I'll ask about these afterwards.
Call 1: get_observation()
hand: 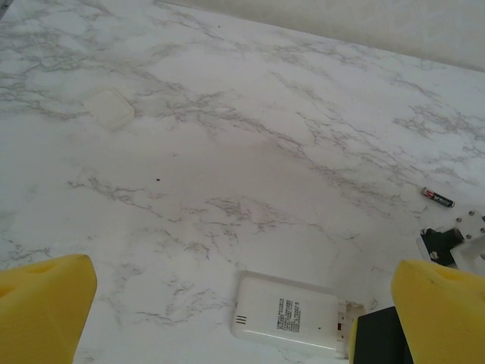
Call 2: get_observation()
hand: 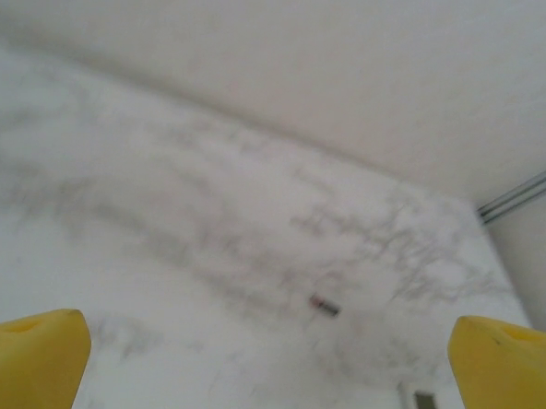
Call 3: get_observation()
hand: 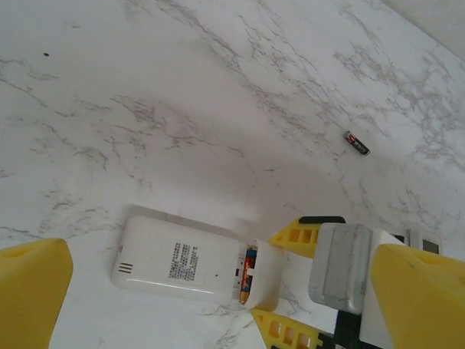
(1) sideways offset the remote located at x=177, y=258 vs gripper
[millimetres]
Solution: 34 millimeters to the left
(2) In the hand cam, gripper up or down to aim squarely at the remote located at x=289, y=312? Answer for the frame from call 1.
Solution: down
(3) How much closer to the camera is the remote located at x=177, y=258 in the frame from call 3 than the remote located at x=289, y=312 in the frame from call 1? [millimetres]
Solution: 40 millimeters
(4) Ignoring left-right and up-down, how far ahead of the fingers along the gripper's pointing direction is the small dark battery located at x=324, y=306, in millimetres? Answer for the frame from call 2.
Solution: approximately 283 millimeters
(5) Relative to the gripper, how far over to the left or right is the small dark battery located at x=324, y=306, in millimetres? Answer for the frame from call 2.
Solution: 69 millimeters to the right
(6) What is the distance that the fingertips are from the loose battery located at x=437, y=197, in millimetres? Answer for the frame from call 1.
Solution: approximately 380 millimeters
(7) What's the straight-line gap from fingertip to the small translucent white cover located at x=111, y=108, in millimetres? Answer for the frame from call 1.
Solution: approximately 319 millimeters
